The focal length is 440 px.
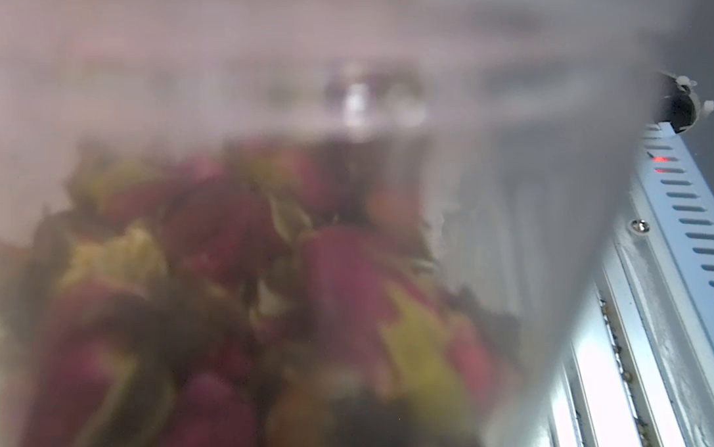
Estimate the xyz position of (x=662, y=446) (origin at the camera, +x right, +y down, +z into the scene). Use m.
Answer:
(0.154, 0.107, 0.296)

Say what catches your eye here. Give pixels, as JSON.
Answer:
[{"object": "jar", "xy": [234, 23]}, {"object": "moldy dried flower tea", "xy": [234, 330]}]

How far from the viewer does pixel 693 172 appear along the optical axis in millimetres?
400

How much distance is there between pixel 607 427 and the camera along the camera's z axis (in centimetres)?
29.9

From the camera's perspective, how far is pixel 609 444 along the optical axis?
294mm

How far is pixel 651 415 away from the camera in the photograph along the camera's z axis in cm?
30.4

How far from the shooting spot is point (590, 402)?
0.306 meters

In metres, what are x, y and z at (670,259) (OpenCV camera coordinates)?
(0.198, 0.019, 0.357)

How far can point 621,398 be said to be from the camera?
1.013ft

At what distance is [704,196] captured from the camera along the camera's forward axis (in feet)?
1.272

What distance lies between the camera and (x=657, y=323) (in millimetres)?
333
